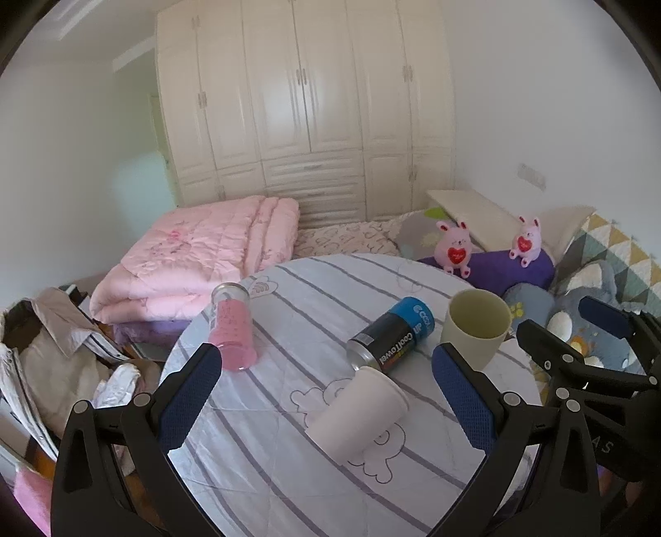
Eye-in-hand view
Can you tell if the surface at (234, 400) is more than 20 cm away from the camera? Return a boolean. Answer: true
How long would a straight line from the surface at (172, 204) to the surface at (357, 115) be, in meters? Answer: 2.755 m
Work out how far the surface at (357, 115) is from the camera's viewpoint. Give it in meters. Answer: 1.641 m
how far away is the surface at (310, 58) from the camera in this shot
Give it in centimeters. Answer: 138.2 cm
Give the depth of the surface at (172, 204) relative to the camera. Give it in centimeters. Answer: 301.2 cm
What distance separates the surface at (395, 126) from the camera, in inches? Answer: 65.9 in
